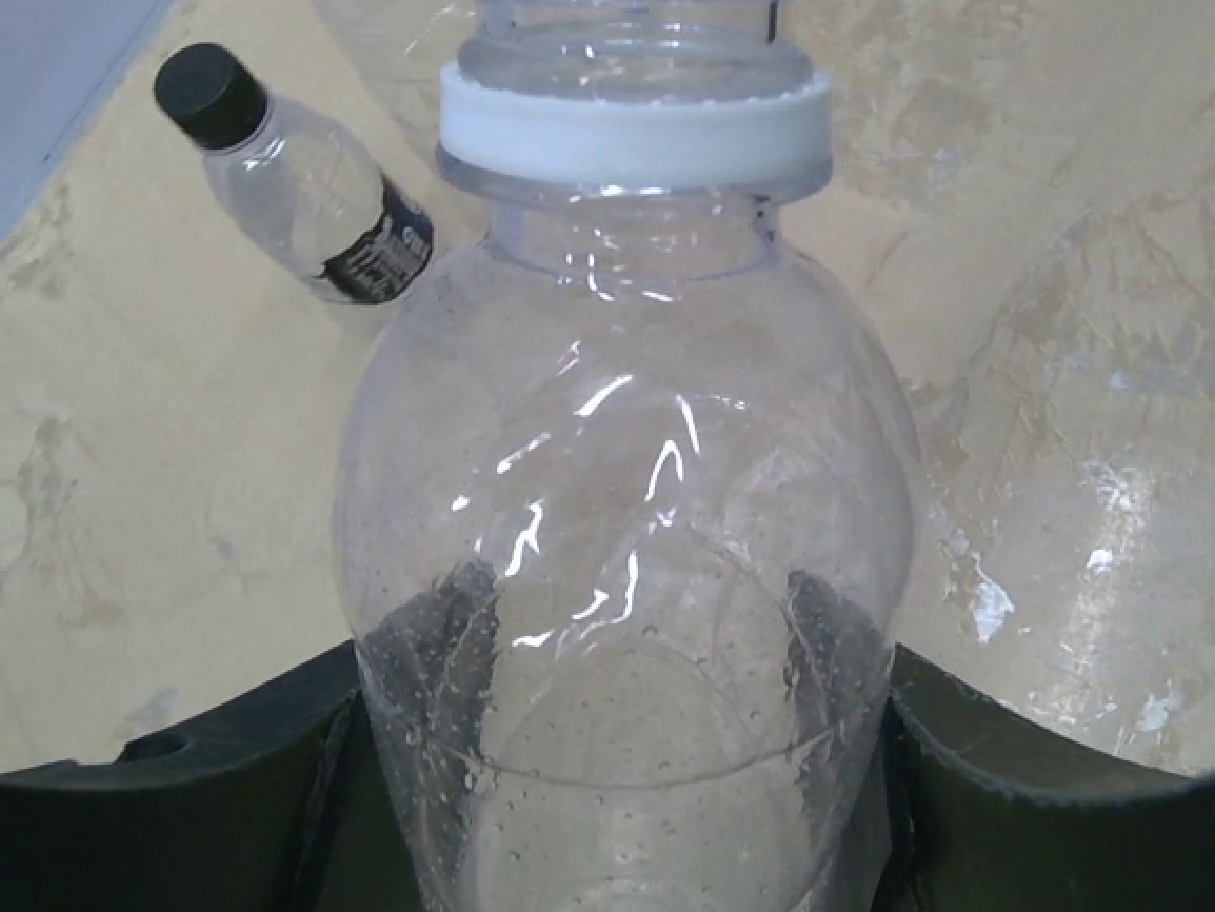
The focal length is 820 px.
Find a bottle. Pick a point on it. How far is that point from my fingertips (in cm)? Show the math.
Where the fingertips would meet: pixel (641, 587), depth ~ 14.8 cm
Bottle: pixel (291, 175), depth ~ 29.2 cm
Forward = object depth - fingertip depth = 29.2 - 14.8 = 14.4 cm
Right of the fingertips ~ -13.4 cm
Down from the fingertips ~ -12.3 cm
Distance = sqrt(forward**2 + right**2 + down**2) = sqrt(14.4**2 + (-13.4)**2 + (-12.3)**2) = 23.2 cm
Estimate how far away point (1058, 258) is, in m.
0.361
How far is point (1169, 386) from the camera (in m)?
0.337
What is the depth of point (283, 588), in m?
0.372
